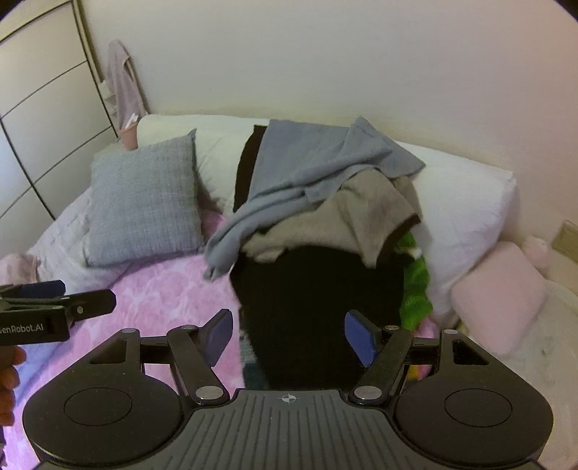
Between the white pillows seen at (462, 203) and the surface at (436, 122), the one more in the foreground is the white pillows seen at (462, 203).
From where the picture was taken, the surface at (461, 125) is about 42.1 cm away.
The surface at (310, 39) sits 48.5 cm from the camera.
The camera depth at the surface at (507, 170) is 40.2 cm.
Measured from the camera, the surface at (136, 287) is 74.3 cm away.
From the viewpoint of this photo, the surface at (118, 177) is 69.3 cm away.
The depth of the surface at (176, 205) is 72.2 cm.
